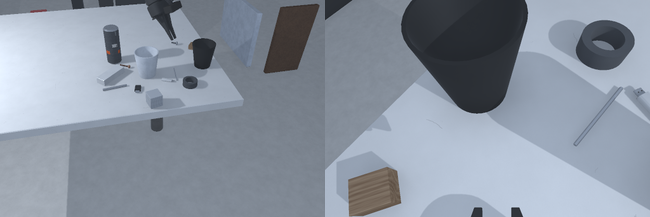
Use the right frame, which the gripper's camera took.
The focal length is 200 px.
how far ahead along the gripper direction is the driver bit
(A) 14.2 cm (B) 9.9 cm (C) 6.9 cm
B
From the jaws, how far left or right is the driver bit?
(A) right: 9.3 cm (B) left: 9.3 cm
A
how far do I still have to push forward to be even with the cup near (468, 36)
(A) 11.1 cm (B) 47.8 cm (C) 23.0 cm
A
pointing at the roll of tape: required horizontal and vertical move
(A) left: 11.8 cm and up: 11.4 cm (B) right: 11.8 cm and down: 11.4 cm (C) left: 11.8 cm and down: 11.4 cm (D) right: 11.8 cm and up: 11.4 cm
D
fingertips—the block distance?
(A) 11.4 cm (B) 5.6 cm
A
